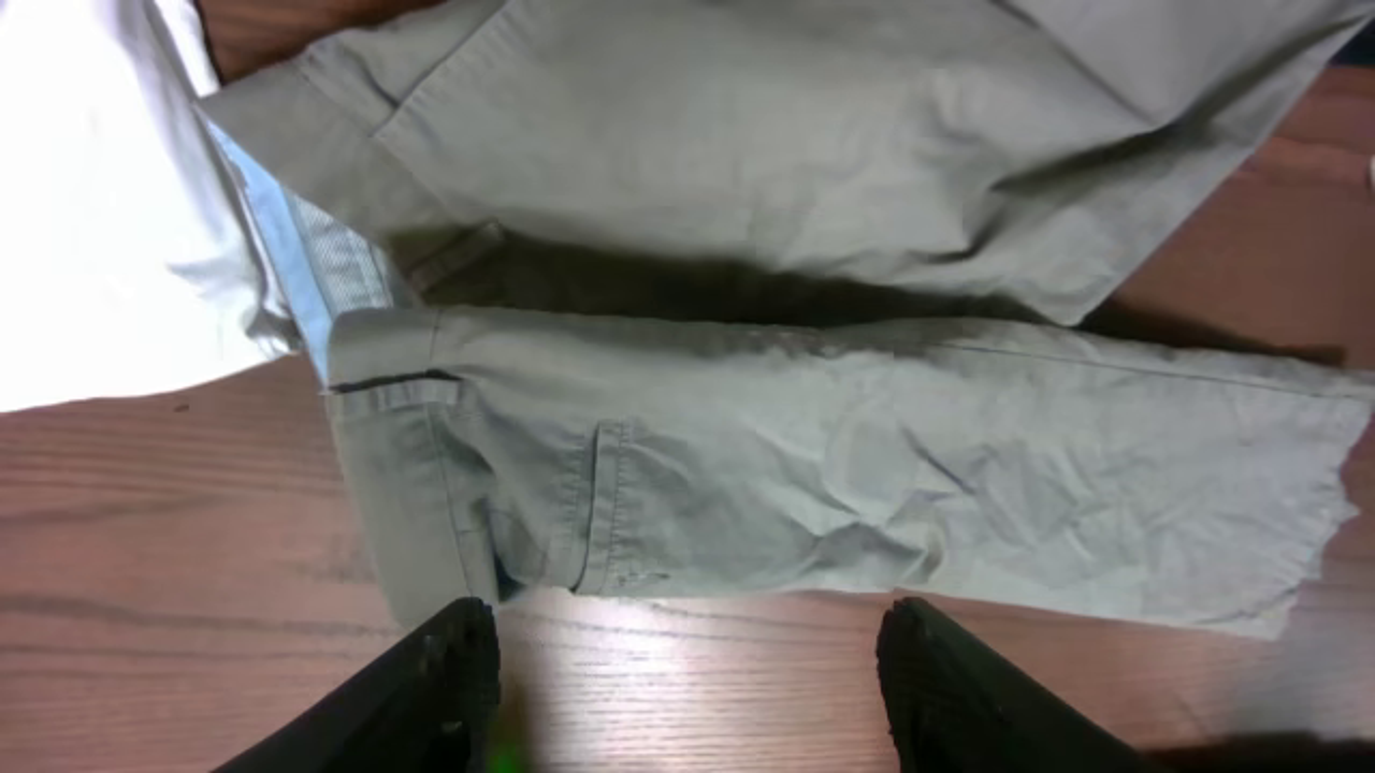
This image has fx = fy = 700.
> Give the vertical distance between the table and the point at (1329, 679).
~0 mm
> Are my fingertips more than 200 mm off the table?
yep
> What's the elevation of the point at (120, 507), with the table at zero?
~0 mm
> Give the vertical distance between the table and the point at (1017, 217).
~40 mm
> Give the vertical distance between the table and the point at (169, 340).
~25 mm
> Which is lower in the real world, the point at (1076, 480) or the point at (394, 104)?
the point at (1076, 480)
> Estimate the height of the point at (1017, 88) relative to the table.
~46 mm
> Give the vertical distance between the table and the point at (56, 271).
~41 mm
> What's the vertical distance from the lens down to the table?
~337 mm
